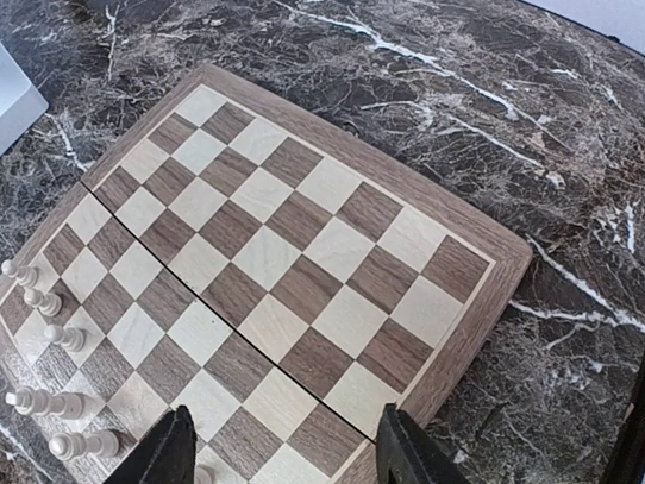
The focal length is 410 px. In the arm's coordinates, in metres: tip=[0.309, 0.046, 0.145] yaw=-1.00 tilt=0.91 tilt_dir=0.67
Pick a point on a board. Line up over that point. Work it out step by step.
Board: at (344, 271)
Going straight down, the gripper lands at: (316, 421)
Gap right in the picture ≈ 0.018 m
Gap up in the picture ≈ 0.081 m
Picture right, in the arm's axes = (cos(yaw), sin(yaw)) = (cos(-1.00), sin(-1.00)) = (0.540, -0.841)
Picture up, in the arm's axes = (-sin(yaw), cos(yaw)) = (0.841, 0.540)
Move = gap right * picture right + gap up * picture up = 0.018 * (0.540, -0.841) + 0.081 * (0.841, 0.540) = (0.078, 0.029) m
Target = tip + move = (0.309, 0.046) + (0.078, 0.029) = (0.387, 0.075) m
Length of the move = sqrt(0.078^2 + 0.029^2) = 0.083 m
Lined up before the move (within 0.02 m)? 0.083 >= 0.02, so no
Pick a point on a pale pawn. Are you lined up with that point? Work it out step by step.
Pale pawn: at (26, 276)
Going straight down, the gripper lands at: (316, 421)
Gap right in the picture ≈ -0.202 m
Gap up in the picture ≈ 0.085 m
Picture right, in the arm's axes = (cos(yaw), sin(yaw)) = (cos(-1.00), sin(-1.00)) = (0.540, -0.841)
Picture up, in the arm's axes = (-sin(yaw), cos(yaw)) = (0.841, 0.540)
Move = gap right * picture right + gap up * picture up = -0.202 * (0.540, -0.841) + 0.085 * (0.841, 0.540) = (-0.038, 0.216) m
Target = tip + move = (0.309, 0.046) + (-0.038, 0.216) = (0.271, 0.262) m
Length of the move = sqrt((-0.038)^2 + 0.216^2) = 0.219 m
Lined up (within 0.02 m)? 0.219 >= 0.02, so no
